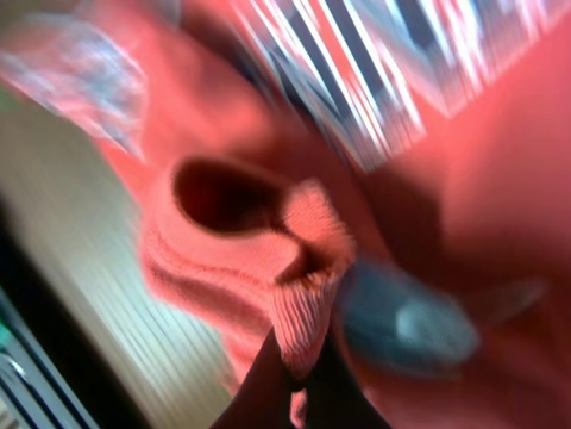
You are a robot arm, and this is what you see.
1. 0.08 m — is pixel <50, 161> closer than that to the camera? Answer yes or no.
No
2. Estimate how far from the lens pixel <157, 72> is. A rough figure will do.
Roughly 0.15 m
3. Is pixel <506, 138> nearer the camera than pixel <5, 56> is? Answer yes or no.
Yes
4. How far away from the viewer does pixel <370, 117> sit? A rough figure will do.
Roughly 0.14 m
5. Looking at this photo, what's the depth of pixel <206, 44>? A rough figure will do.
Roughly 0.15 m
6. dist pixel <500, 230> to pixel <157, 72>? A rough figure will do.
Roughly 0.14 m
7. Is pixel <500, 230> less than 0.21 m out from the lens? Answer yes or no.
Yes
